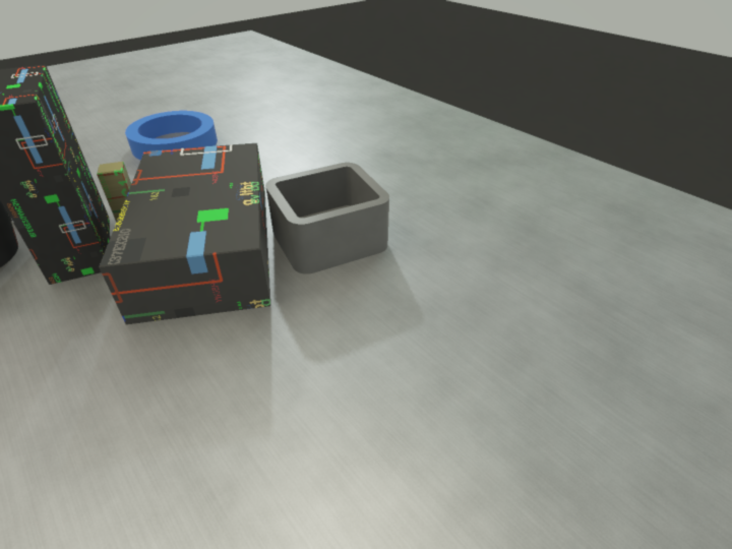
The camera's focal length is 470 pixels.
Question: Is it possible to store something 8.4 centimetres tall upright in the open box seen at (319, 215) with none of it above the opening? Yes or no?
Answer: No

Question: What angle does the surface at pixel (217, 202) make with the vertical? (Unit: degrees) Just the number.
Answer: 90

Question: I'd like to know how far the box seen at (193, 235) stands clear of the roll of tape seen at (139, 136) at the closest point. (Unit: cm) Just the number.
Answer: 9.2

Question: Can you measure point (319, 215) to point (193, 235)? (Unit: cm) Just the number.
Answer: 9.7

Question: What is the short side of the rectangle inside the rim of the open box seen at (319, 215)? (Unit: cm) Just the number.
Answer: 6.6

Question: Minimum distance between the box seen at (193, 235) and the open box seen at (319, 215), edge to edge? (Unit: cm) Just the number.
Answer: 0.5

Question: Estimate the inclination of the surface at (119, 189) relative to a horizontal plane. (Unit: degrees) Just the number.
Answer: 90

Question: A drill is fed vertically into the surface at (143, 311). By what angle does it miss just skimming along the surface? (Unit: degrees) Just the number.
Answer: 0

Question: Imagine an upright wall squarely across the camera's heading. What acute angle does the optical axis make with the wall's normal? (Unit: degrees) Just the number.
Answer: 40

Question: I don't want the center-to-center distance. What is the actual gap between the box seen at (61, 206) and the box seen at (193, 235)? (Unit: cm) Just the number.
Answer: 2.5

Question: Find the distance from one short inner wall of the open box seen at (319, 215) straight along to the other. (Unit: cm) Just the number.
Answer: 7.4

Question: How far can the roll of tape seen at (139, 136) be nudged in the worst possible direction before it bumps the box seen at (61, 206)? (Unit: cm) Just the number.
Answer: 11.9

